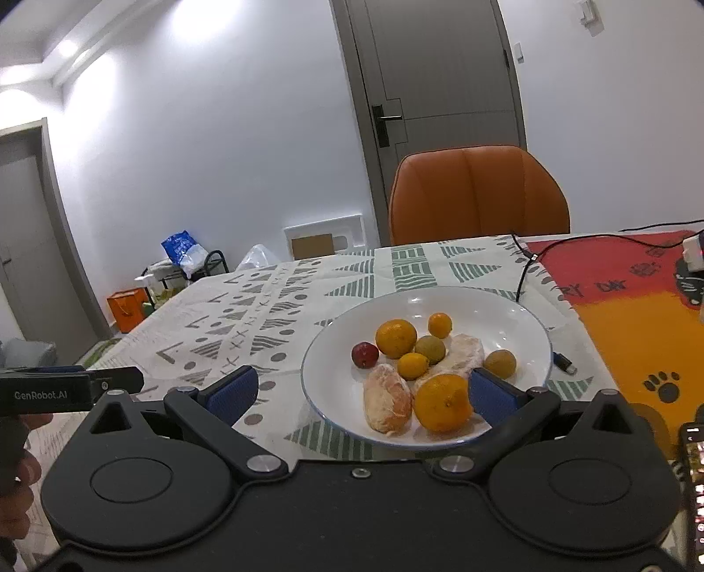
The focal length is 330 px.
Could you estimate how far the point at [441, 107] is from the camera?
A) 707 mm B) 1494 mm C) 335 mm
B
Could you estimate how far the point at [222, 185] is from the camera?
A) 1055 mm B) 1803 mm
B
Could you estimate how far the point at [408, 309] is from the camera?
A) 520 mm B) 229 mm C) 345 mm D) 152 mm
C
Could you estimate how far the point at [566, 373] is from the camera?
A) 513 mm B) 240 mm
B
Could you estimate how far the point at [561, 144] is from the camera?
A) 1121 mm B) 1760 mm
A
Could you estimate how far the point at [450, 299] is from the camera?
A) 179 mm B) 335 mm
B
